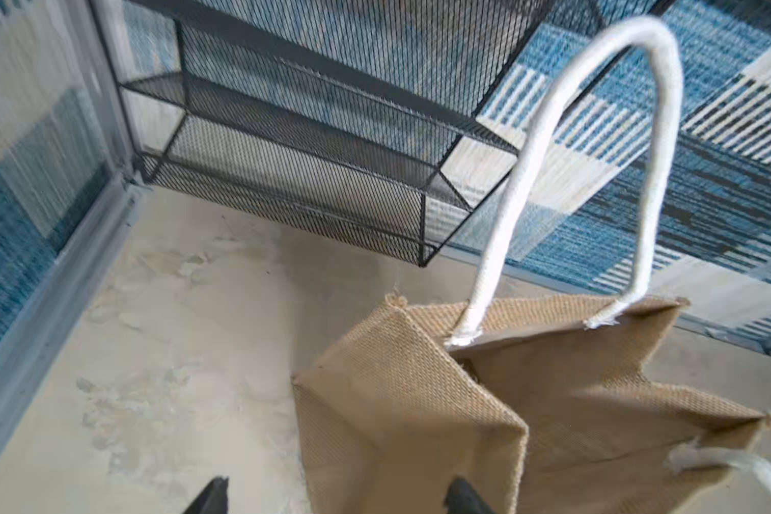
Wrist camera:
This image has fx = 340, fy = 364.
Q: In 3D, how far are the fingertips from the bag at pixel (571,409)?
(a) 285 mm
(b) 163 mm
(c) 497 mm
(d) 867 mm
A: (a)
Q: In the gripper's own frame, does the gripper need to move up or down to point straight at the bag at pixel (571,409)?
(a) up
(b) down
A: (b)
